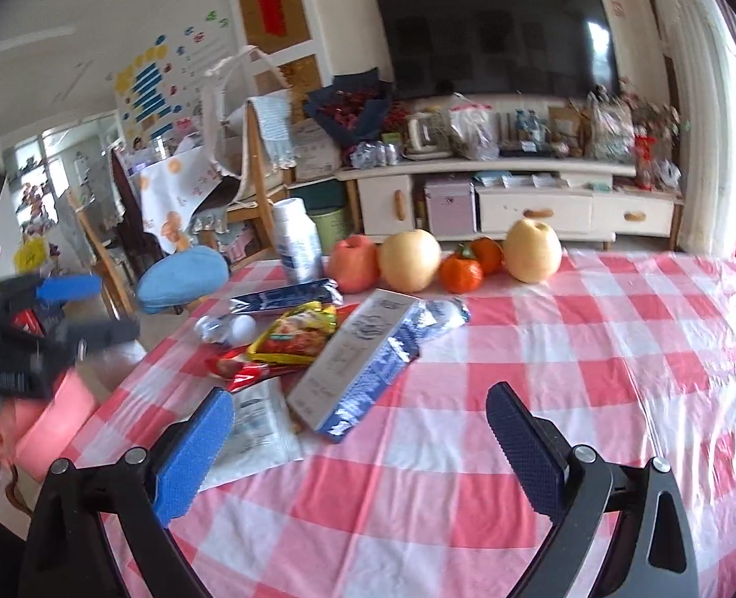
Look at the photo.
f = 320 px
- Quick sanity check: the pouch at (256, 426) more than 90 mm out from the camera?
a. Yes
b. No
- a
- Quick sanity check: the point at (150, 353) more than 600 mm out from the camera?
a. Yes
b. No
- b
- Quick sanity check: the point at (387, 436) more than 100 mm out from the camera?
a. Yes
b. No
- a
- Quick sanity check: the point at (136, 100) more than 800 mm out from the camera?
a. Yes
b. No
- a
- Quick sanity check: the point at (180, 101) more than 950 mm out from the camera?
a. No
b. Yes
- b
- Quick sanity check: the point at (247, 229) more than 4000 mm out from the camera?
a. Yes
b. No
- b
